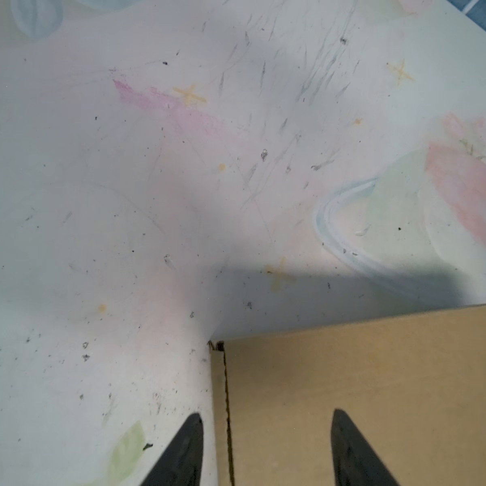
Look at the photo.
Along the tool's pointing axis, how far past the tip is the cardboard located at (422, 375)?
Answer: About 5.8 centimetres.
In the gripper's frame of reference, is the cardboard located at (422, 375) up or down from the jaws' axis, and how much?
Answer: Down: 4.2 centimetres.
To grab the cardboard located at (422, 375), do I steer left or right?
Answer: Right.
